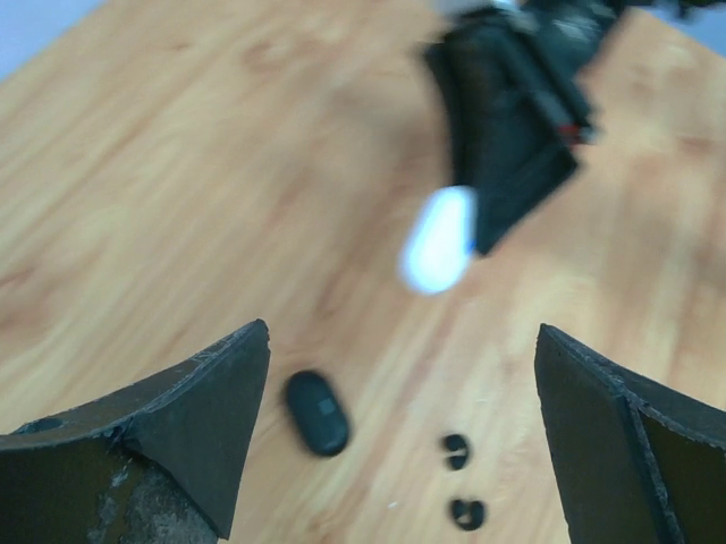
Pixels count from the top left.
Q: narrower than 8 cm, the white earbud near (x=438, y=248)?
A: Yes.
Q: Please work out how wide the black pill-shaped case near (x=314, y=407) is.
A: Around 3.5 cm.
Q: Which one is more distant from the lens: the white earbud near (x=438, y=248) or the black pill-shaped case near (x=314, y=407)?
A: The black pill-shaped case.
